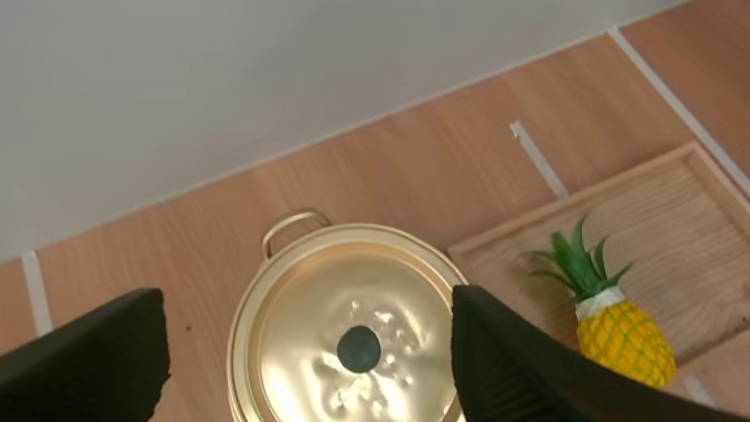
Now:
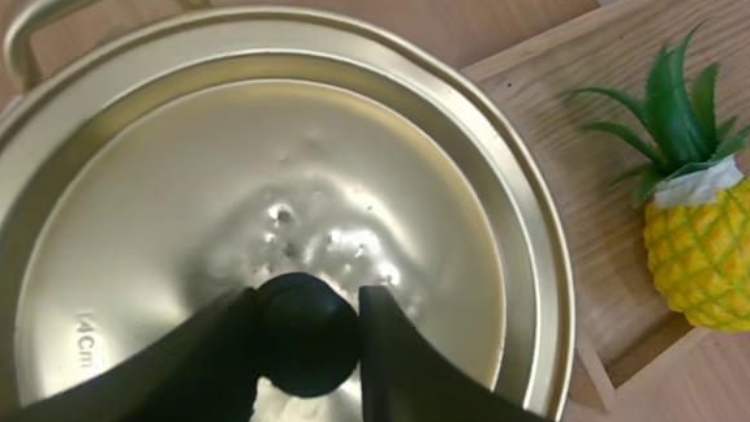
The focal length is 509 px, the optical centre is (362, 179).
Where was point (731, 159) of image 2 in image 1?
[609, 290]
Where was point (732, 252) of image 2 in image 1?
[607, 343]
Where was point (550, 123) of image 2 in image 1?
[520, 271]
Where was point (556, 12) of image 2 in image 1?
[528, 206]
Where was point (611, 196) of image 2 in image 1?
[563, 315]
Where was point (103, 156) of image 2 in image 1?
[289, 279]
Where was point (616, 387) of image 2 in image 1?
out of view
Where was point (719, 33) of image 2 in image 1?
[646, 213]
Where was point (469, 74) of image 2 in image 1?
[462, 245]
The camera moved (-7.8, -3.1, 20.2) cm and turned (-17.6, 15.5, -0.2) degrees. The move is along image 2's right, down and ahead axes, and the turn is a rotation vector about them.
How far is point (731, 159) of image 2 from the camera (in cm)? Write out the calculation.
Match in image 1: (609, 290)
Lens distortion: small
Without the rotation = (609, 290) rotated by (17.6, -15.5, 0.2) degrees = (452, 129)
Shift in x = 452 - 731 = -279 px
Pixels from centre = 452 - 362 = 90 px
Depth = (focal length * move right - pixels from centre * move ahead) / shift = (509 * (-7.8) - 90 * 20.2) / (-279) = (-3970.2 - 1818) / (-279) = -5788.2 / (-279) = 20.7 cm
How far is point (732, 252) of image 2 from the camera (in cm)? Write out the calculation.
Match in image 1: (607, 343)
Lens distortion: small
Without the rotation = (607, 343) rotated by (17.6, -15.5, 0.2) degrees = (446, 175)
Shift in x = 446 - 732 = -286 px
Pixels from centre = 446 - 362 = 84 px
Depth = (focal length * move right - pixels from centre * move ahead) / shift = (509 * (-7.8) - 84 * 20.2) / (-286) = (-3970.2 - 1696.8) / (-286) = -5667 / (-286) = 19.8 cm
